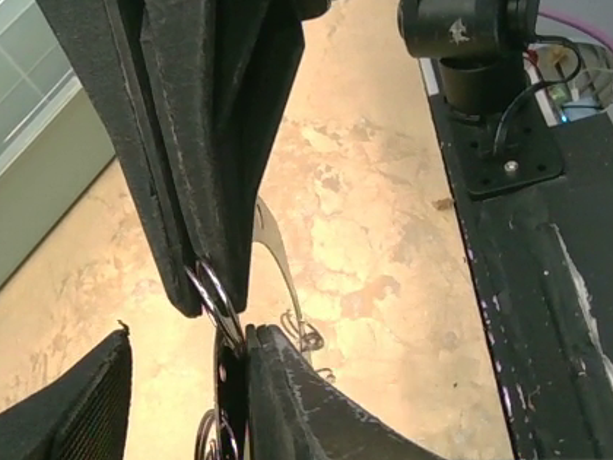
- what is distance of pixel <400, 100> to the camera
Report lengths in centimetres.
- Close to 59.9 centimeters.
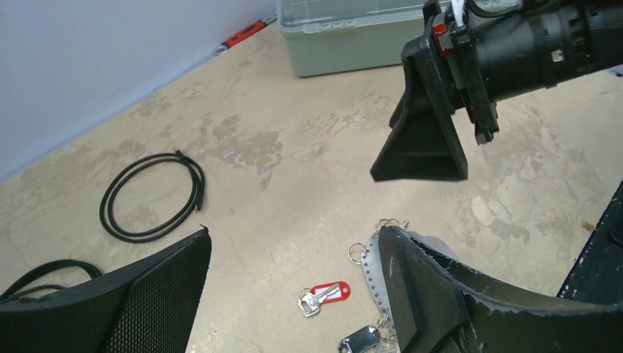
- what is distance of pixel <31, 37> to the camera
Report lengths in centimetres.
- Close to 47.4 centimeters.
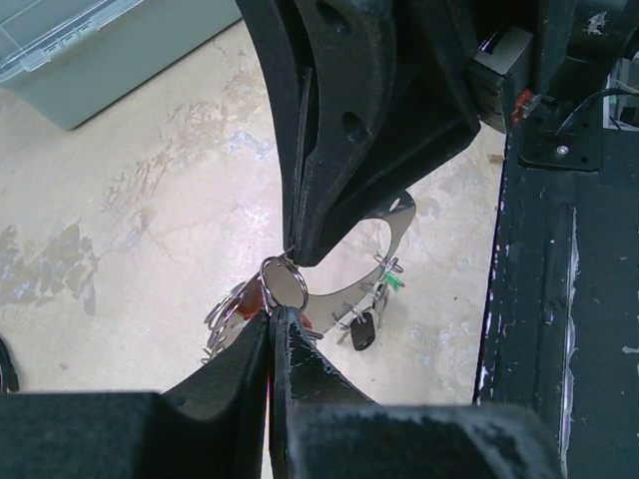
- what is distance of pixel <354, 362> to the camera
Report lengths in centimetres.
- Close to 37.0 centimeters.
